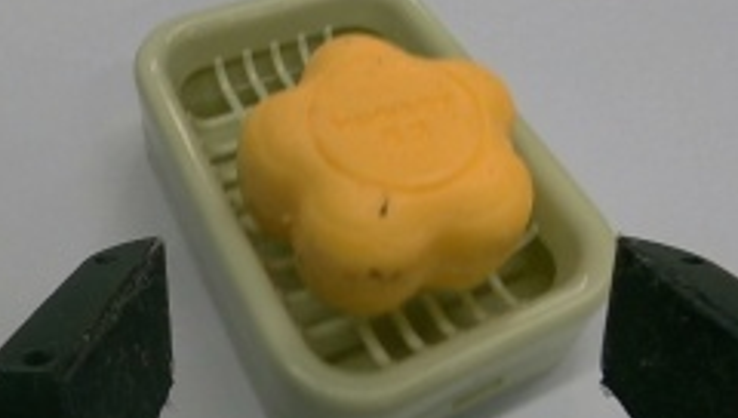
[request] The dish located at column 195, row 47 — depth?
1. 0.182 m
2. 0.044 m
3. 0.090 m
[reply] 1. 0.182 m
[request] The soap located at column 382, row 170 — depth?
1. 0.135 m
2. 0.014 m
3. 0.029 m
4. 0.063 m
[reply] 1. 0.135 m
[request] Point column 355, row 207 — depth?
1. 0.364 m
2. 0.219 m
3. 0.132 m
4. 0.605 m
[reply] 3. 0.132 m
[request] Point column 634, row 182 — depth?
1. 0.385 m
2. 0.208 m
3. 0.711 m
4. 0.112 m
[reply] 2. 0.208 m
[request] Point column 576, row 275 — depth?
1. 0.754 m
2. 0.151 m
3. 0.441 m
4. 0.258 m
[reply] 2. 0.151 m
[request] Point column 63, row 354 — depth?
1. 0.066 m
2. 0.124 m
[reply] 1. 0.066 m
